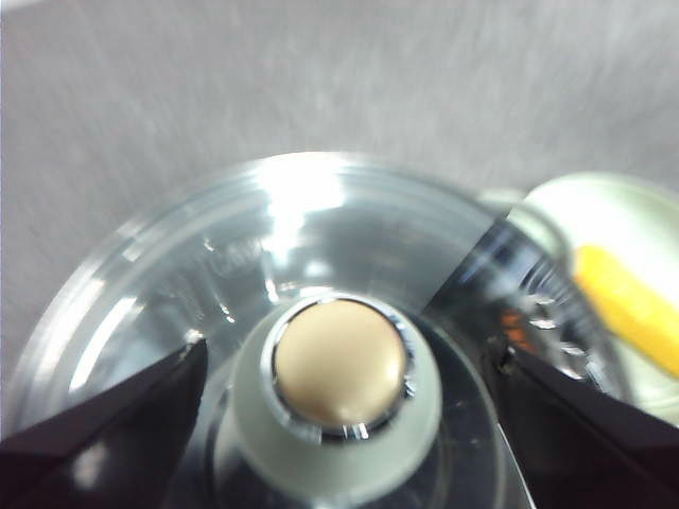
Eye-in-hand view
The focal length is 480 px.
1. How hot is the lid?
I can't tell its temperature from the photo.
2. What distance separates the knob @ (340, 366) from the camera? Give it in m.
Approx. 0.141 m.
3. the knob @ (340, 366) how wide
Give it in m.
Approx. 0.039 m.
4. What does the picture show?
A shiny, reflective round lid with a tan-topped knob is seen from above on a grey surface, with a pale green dish holding something yellow beside it and dark gripper fingers at the lower edges.
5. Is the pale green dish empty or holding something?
It is holding something yellow.
